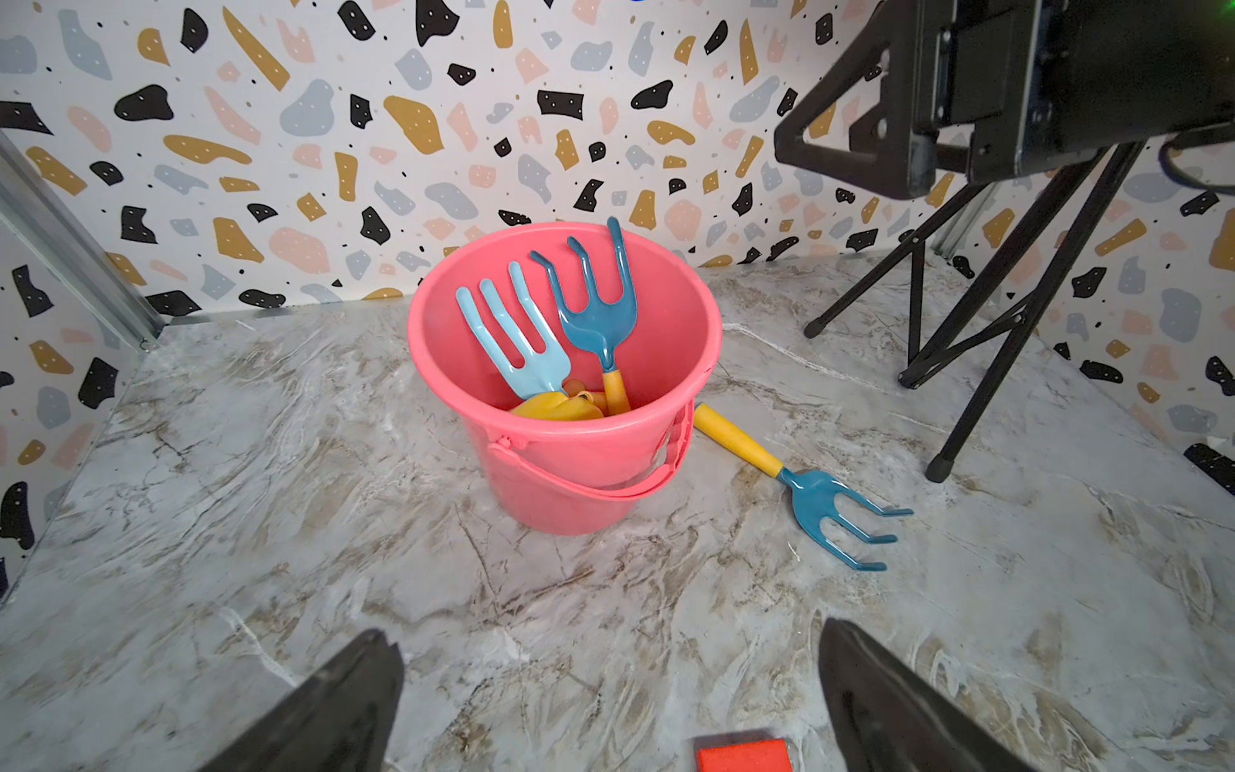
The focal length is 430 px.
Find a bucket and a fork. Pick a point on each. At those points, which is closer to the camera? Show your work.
Bucket: at (568, 473), depth ~ 27.0 cm
Fork: at (598, 328), depth ~ 37.7 cm
Compare the depths: 27.0 < 37.7
Closer to the camera: bucket
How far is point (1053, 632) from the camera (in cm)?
36.1
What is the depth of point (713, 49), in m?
0.480
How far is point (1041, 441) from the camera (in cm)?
48.9
